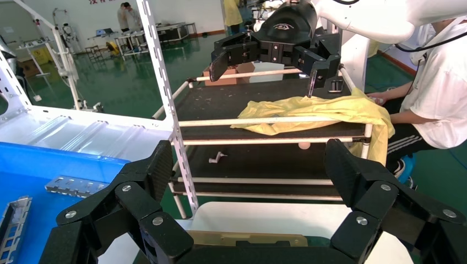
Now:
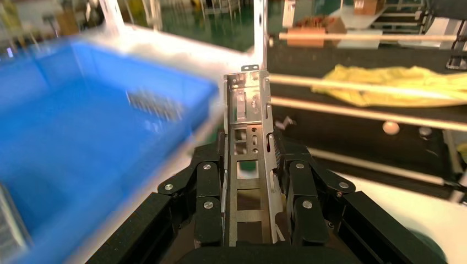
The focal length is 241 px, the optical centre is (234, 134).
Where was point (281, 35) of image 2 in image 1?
[198, 78]
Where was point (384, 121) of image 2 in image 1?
[296, 143]
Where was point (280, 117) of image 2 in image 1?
[213, 153]
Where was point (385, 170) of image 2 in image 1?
[305, 183]
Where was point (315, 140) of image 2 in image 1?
[245, 169]
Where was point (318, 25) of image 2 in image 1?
[229, 67]
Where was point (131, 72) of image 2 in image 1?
[46, 163]
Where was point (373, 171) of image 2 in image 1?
[296, 186]
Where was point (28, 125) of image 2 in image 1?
out of view
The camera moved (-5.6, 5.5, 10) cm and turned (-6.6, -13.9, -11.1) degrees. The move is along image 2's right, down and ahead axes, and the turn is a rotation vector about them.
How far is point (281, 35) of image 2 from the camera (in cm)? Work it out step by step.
Match in image 1: (198, 78)
Lens distortion: small
Without the rotation = (198, 78) rotated by (6.6, 13.9, 11.1) degrees = (271, 48)
Parallax in y = 48 - 35 = 13 px
Pixels from centre = 48 - 134 = -86 px
Depth = (focal length * move down - pixels from centre * move ahead) / parallax = (241 * 5.5 - (-86) * 10) / 13 = (1325.5 - (-860)) / 13 = 2185.5 / 13 = 168.1 cm
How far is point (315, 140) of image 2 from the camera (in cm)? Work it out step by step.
Match in image 1: (245, 169)
Lens distortion: small
Without the rotation = (245, 169) rotated by (6.6, 13.9, 11.1) degrees = (300, 149)
Parallax in x = 300 - 315 = -15 px
Pixels from centre = 300 - 234 = 66 px
Depth = (focal length * move right - pixels from centre * move ahead) / parallax = (241 * (-5.6) - 66 * 10) / (-15) = (-1349.6 - 660) / (-15) = -2009.6 / (-15) = 134.0 cm
